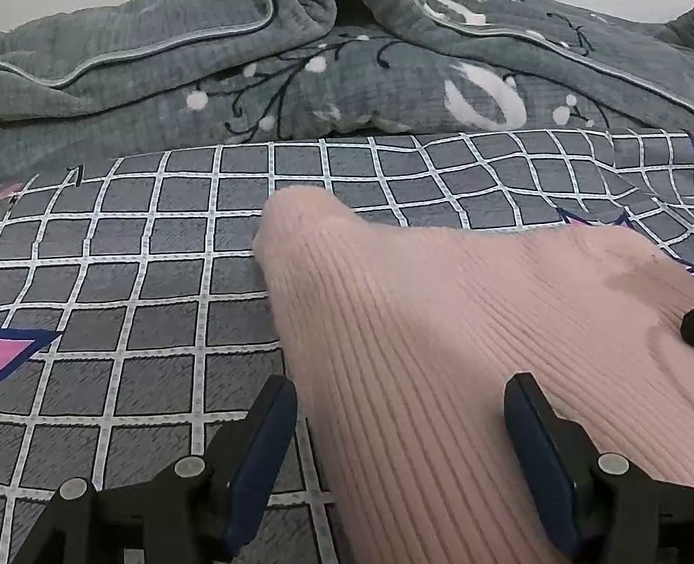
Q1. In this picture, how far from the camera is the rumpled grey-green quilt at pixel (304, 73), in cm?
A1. Close to 34.1 centimetres.

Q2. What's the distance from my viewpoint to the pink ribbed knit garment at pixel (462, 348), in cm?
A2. I'd say 13.3 centimetres.

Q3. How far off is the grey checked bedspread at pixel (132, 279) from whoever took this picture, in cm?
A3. The grey checked bedspread at pixel (132, 279) sits about 22.8 centimetres away.

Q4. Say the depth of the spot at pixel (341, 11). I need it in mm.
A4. It's about 357 millimetres away.

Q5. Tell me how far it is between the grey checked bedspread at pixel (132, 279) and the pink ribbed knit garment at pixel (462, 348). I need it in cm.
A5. It comes to 19.2 centimetres.

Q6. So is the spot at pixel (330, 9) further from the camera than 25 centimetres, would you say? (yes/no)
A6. Yes.

